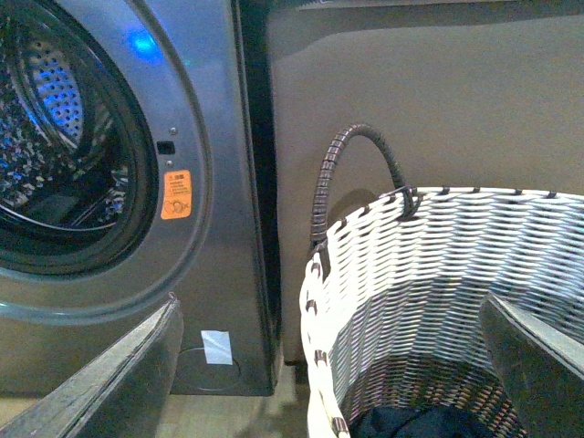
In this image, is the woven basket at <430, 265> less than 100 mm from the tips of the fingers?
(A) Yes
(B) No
B
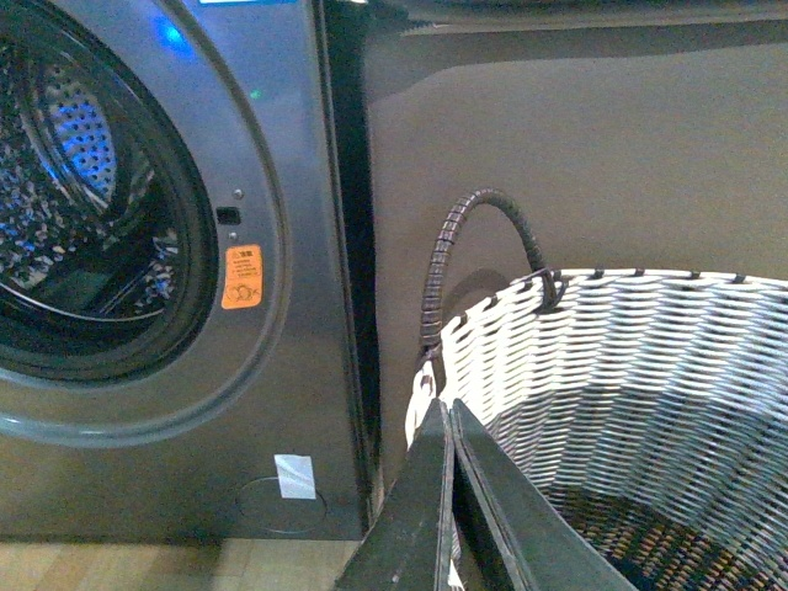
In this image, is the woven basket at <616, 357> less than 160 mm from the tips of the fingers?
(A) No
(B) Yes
A
